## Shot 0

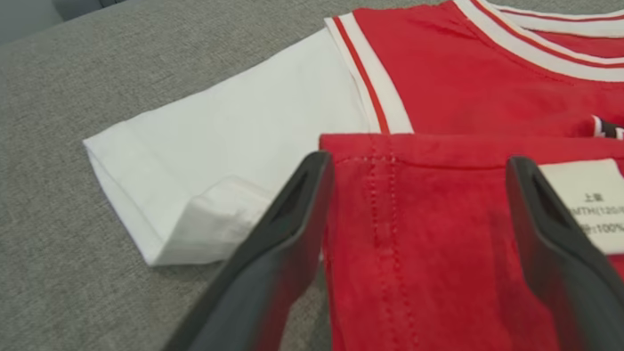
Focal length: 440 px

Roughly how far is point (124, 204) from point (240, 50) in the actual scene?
roughly 9.3 cm
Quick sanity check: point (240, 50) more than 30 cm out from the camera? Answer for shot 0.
No.
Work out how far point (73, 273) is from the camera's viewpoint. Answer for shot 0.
Looks like 15.8 cm.
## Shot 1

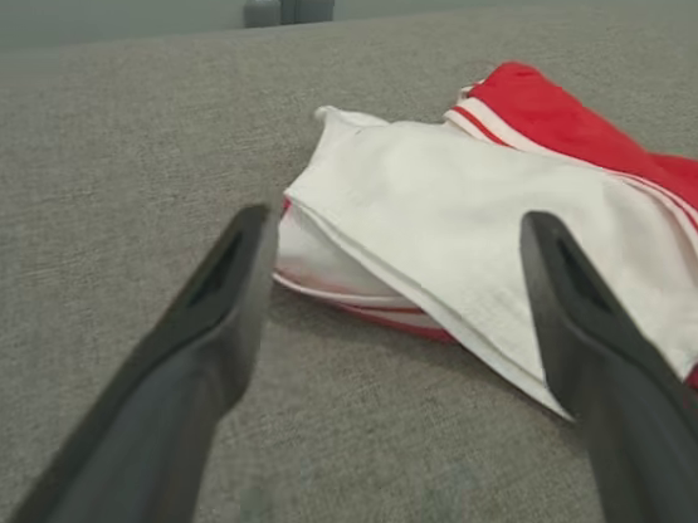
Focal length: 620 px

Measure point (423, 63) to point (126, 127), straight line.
My estimate is 15.7 cm.
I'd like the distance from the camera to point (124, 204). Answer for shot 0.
Roughly 16.9 cm from the viewpoint.
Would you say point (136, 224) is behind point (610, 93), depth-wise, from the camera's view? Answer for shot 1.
No.
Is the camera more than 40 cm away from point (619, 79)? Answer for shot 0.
No.
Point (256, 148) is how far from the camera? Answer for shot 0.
About 17.7 cm.
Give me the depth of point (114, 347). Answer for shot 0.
The depth is 14.3 cm.
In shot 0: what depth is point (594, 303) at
Maybe 6.5 cm.
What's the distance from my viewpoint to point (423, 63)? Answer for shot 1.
The camera is 32.6 cm from point (423, 63).
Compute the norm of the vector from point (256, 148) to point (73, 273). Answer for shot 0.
I'd say 7.1 cm.
